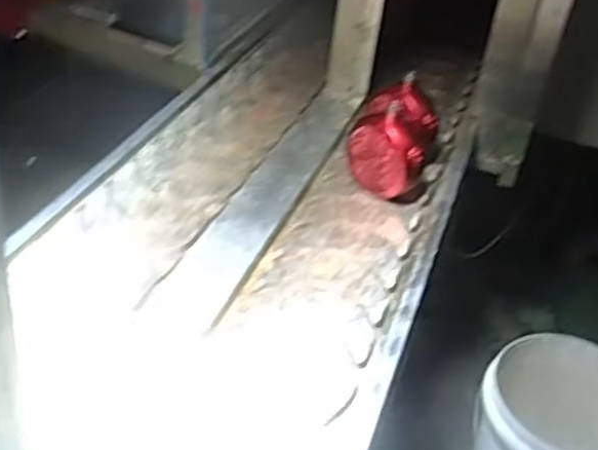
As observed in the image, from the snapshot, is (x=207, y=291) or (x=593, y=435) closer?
(x=207, y=291)

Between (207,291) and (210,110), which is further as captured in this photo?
(210,110)

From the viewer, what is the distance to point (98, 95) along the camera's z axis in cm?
243.8

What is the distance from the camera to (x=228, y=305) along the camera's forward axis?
1013mm

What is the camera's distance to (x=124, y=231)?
112.1cm

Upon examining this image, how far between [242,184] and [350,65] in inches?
16.27

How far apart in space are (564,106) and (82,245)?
41.33 inches

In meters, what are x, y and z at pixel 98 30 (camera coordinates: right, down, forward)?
(-0.429, -0.419, 1.702)

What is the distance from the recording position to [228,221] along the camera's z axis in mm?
1151

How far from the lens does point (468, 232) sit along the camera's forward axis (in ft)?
6.54

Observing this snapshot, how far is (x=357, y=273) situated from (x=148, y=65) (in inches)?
30.31

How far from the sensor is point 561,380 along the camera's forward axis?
1468 mm

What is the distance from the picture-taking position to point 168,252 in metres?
1.09

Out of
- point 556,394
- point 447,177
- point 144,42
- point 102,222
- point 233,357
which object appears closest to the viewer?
point 233,357

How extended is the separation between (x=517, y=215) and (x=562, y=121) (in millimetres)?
714

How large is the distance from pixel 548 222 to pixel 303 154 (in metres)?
1.25

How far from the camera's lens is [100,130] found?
8.057 ft

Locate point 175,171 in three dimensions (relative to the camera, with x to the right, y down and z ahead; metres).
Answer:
(-0.195, -0.087, 1.270)

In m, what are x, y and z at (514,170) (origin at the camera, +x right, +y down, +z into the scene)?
(0.420, -0.106, 1.502)

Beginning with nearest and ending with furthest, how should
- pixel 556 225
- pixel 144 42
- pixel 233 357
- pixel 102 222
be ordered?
pixel 233 357 < pixel 102 222 < pixel 144 42 < pixel 556 225

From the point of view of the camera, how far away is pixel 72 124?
8.003 ft

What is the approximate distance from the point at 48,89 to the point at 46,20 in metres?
0.68

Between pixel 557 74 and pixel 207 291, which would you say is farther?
pixel 557 74
